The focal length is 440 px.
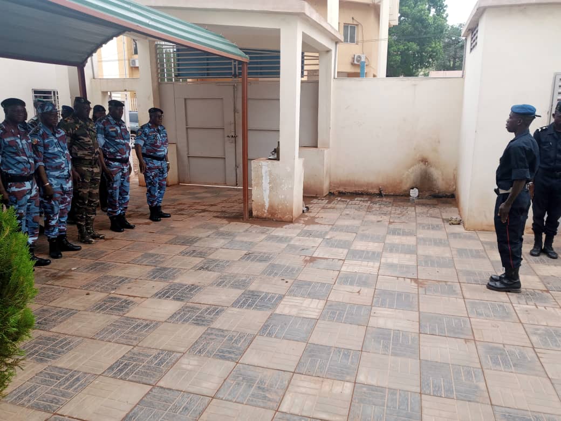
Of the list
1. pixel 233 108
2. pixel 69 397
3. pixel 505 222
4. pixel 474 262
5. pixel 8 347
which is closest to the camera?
pixel 8 347

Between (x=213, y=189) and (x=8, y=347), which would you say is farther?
(x=213, y=189)

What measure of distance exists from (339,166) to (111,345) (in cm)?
684

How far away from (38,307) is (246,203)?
3665mm

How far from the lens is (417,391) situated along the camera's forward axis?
2818 millimetres

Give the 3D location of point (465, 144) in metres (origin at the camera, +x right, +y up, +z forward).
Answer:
(3.10, 1.10, 7.33)

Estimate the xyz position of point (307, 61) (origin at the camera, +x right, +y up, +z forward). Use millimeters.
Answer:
(704, 3857, 11320)

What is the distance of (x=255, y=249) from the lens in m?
5.68

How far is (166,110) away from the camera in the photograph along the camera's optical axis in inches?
394

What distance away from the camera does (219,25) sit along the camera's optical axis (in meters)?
6.65

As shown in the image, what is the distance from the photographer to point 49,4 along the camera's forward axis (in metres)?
3.40

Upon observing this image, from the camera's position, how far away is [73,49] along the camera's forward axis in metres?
7.02

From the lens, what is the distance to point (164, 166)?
23.0 feet

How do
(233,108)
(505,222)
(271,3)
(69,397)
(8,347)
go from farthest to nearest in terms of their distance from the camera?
(233,108), (271,3), (505,222), (69,397), (8,347)

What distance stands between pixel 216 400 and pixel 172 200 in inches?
250

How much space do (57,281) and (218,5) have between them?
14.4 ft

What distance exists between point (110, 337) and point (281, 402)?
1.58 m

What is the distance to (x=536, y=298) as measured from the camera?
4.18m

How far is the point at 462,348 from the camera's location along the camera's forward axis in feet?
10.9

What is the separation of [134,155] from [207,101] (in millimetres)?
3923

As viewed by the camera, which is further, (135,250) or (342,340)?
(135,250)

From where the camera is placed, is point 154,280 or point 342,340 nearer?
point 342,340

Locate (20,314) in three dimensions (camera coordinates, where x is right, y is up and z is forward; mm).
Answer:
(-1193, -480, 2012)
